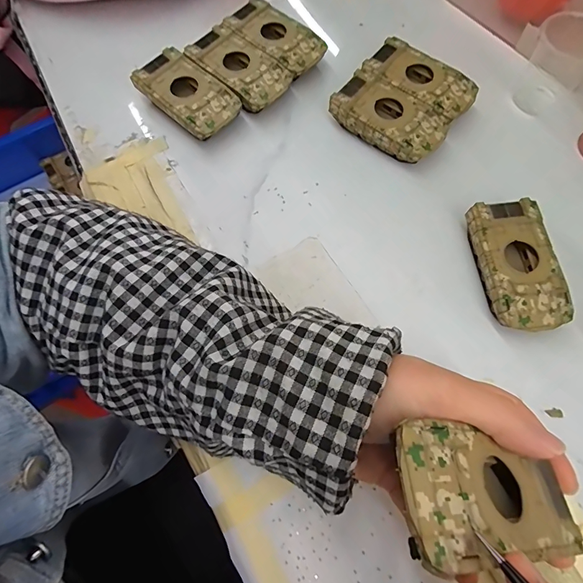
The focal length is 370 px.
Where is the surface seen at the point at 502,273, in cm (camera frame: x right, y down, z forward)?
(14.8, -1.3, 25.8)

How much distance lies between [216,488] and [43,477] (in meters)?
0.097

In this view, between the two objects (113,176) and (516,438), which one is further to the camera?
(113,176)

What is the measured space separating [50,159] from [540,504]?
706mm

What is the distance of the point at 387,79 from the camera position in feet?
1.053

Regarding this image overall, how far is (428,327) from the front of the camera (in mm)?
266

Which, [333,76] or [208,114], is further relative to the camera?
[333,76]

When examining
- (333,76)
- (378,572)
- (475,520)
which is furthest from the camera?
(333,76)

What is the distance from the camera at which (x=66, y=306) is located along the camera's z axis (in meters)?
0.199

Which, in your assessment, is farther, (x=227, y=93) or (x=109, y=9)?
(x=109, y=9)

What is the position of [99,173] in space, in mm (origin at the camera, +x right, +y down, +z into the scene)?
(-166, -102, 317)

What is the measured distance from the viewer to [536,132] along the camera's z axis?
33.4cm

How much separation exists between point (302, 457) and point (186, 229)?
0.682 ft

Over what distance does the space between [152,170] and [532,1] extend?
374mm

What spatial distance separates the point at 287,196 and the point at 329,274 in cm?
7.9

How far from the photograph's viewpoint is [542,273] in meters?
0.258

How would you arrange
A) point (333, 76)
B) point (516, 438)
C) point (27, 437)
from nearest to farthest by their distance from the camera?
point (516, 438), point (27, 437), point (333, 76)

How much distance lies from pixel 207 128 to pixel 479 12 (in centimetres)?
32.8

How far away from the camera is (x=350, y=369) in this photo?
15.6 cm

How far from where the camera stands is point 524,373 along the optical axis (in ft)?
0.849

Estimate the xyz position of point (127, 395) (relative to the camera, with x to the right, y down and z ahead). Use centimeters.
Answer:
(-9.5, 6.0, 21.2)

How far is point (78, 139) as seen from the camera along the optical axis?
33.2cm

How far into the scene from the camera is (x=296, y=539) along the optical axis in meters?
0.224
